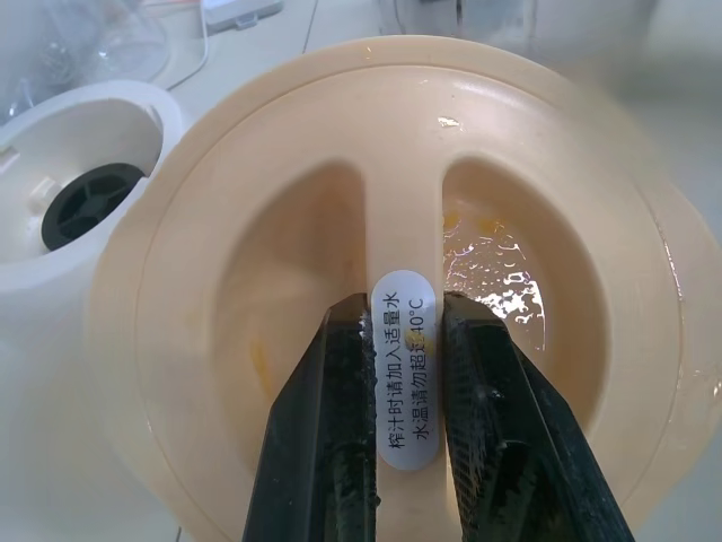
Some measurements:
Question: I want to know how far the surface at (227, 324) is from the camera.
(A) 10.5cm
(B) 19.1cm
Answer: (A) 10.5cm

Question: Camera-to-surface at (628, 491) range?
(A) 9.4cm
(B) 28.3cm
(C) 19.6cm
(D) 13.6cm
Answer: (A) 9.4cm

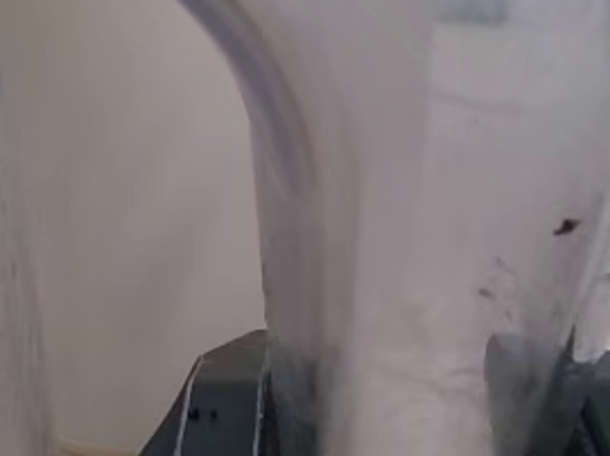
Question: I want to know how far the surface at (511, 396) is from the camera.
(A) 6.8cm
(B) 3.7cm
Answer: (A) 6.8cm

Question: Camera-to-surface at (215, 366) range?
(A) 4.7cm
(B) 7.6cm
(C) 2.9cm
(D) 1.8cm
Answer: (B) 7.6cm

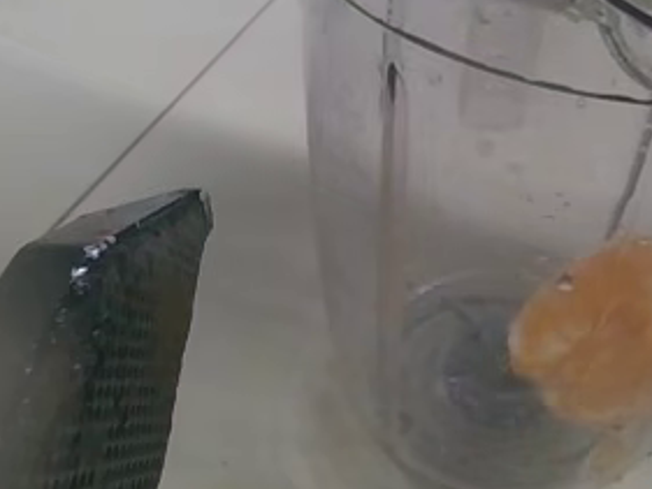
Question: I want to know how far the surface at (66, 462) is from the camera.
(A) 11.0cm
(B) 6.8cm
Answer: (B) 6.8cm

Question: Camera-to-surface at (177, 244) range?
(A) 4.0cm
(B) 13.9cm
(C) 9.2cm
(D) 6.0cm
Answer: (C) 9.2cm

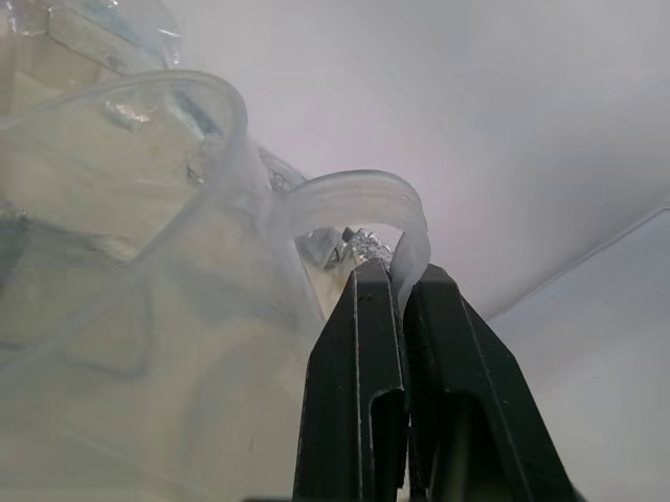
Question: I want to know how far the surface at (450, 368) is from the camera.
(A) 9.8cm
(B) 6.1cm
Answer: (B) 6.1cm

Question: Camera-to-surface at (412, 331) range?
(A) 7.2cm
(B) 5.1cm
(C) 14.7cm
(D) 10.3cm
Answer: (A) 7.2cm

